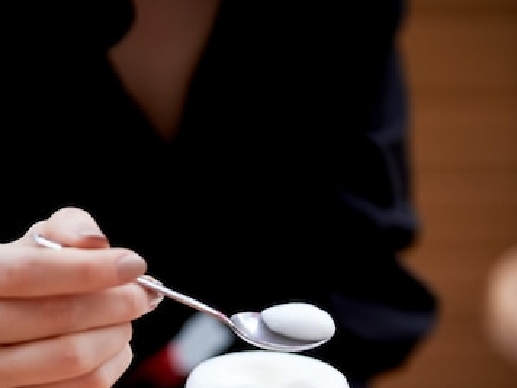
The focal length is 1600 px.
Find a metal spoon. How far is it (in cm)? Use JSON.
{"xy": [234, 321], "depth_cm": 71.6}
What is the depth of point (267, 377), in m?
0.681
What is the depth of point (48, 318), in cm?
65.2
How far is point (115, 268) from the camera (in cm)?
63.1
